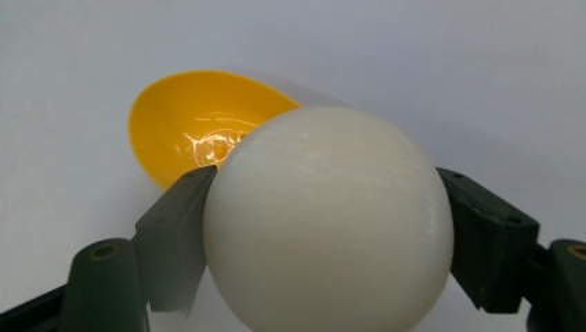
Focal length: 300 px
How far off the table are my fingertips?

8.3 centimeters

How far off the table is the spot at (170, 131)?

3.8 centimeters

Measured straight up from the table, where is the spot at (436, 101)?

0.0 centimeters

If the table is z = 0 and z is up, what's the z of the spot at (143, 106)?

5.1 centimeters

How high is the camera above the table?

19.2 centimeters

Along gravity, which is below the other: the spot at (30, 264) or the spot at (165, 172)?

The spot at (30, 264)

